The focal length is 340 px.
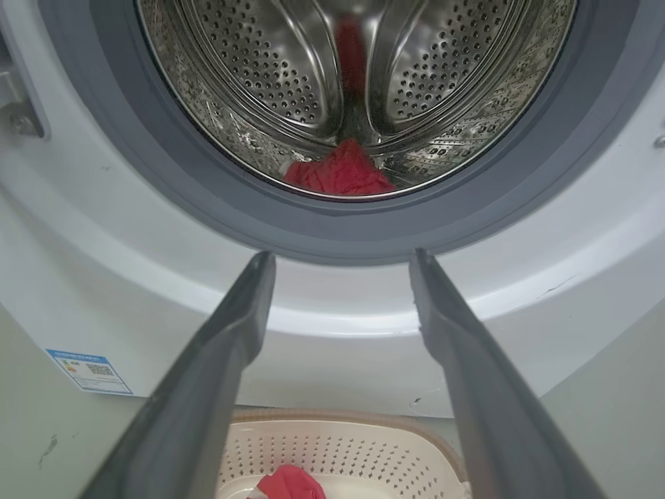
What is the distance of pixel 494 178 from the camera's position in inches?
10.21

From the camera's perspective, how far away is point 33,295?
0.317 metres

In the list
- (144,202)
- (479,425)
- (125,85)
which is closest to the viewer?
(479,425)

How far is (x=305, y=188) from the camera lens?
357 mm

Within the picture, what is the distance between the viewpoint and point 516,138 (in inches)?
9.99

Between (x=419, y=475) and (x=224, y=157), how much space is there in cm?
40.0

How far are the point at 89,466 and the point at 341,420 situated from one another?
0.336 meters

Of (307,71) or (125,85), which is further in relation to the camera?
(307,71)

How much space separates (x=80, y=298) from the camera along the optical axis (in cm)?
31.6

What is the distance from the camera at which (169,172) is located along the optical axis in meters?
0.242

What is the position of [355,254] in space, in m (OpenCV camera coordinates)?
(0.019, 0.004, 0.286)

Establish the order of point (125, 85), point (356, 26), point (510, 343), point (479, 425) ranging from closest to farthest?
1. point (479, 425)
2. point (125, 85)
3. point (510, 343)
4. point (356, 26)

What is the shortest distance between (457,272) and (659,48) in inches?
7.75

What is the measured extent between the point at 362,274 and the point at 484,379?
23.9 cm

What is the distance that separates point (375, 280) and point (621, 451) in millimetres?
523

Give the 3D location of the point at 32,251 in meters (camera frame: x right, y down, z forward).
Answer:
(-0.238, 0.002, 0.275)

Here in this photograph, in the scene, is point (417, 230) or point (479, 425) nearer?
point (479, 425)

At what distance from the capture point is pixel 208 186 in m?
0.260

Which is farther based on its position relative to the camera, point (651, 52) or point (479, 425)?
point (651, 52)

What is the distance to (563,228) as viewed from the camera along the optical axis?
0.841 feet

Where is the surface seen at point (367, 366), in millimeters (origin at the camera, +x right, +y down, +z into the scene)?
(38, 129, 379)

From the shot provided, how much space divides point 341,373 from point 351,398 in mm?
69

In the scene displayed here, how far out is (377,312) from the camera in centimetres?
33.7
